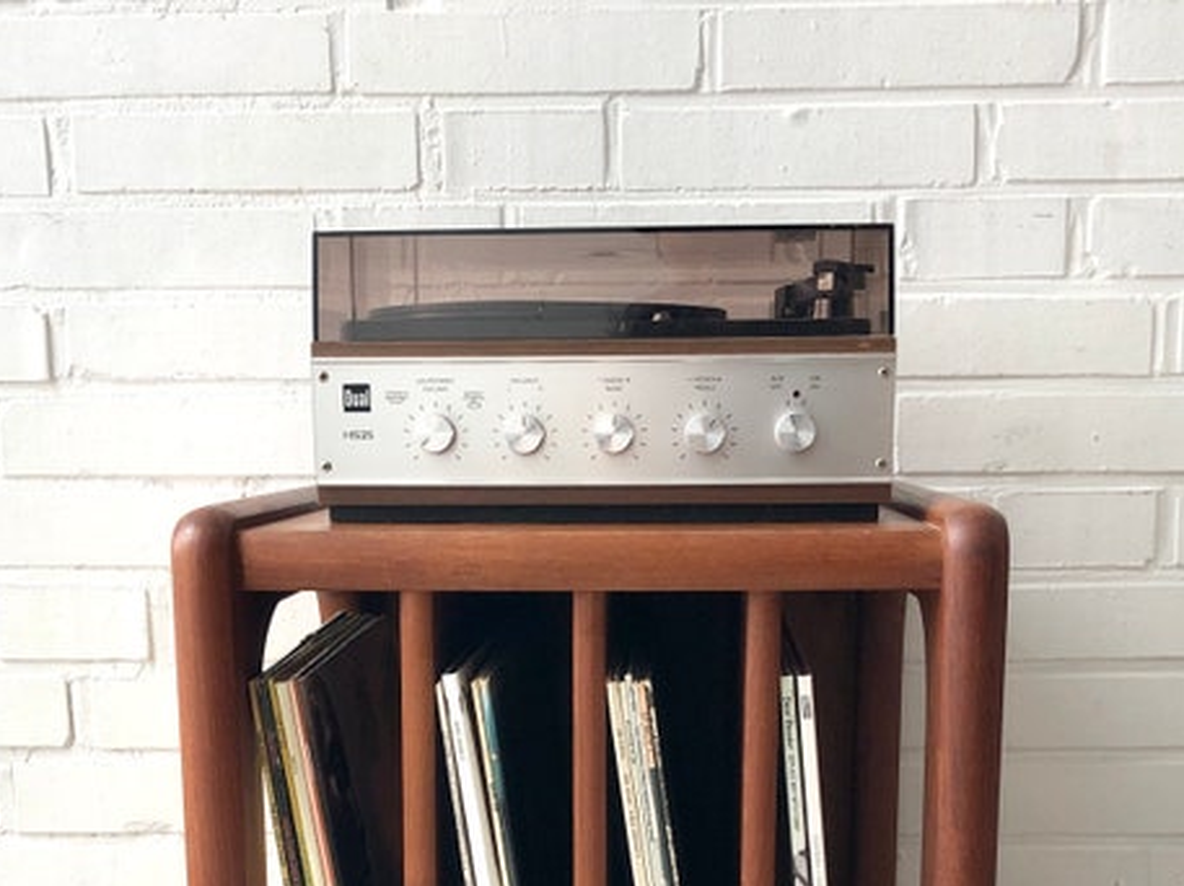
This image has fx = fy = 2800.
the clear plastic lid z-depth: 1.74 metres
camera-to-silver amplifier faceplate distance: 1.65 metres
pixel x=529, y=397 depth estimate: 1.65 metres
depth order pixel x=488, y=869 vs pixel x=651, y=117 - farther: pixel x=651, y=117
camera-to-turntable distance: 1.64 metres
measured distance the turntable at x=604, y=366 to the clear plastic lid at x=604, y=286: 0.11 metres
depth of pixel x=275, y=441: 2.10 metres
